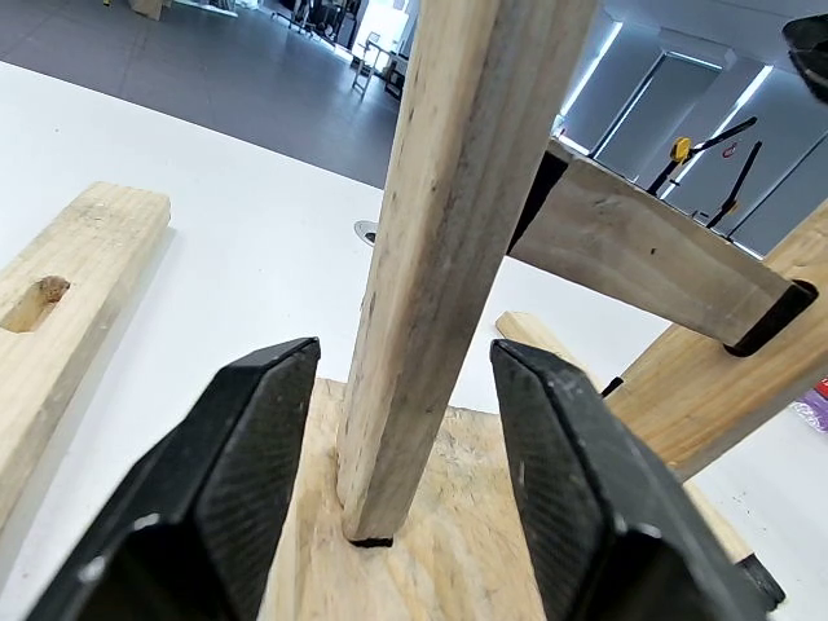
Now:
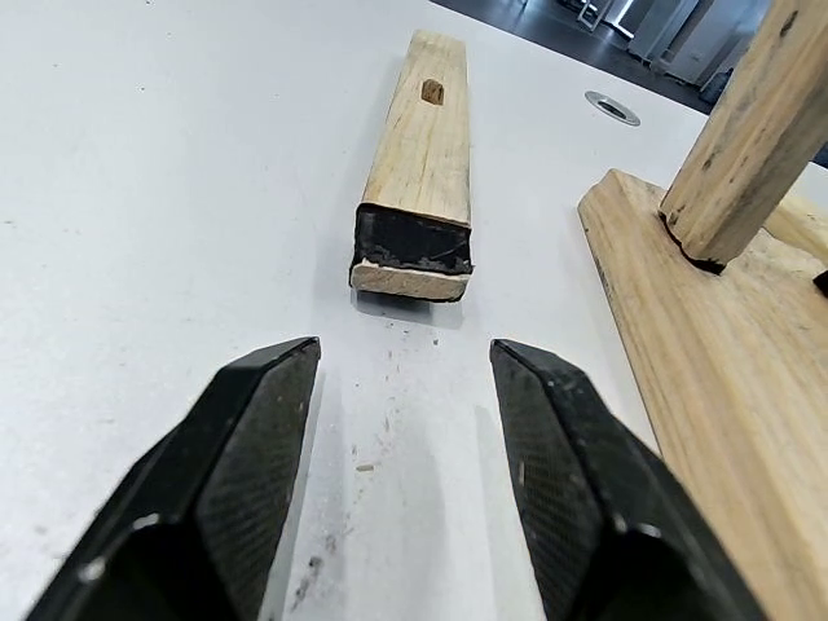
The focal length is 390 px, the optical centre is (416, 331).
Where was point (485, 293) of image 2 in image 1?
out of view
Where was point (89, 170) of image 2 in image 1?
out of view
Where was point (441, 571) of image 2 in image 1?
out of view
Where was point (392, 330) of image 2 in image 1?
out of view
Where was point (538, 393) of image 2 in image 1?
on the gripper
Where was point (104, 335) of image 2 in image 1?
out of view
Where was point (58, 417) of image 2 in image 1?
out of view
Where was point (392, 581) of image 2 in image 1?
out of view
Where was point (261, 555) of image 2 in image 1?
on the gripper
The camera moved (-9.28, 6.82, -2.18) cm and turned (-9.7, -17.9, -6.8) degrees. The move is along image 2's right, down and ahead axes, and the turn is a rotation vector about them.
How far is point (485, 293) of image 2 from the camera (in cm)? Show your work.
Same point in image 1: out of view, so can't triangulate
Depth by eye ≈ 15.1 cm
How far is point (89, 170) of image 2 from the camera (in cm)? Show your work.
Same point in image 1: out of view, so can't triangulate
Depth by eye ≈ 12.4 cm
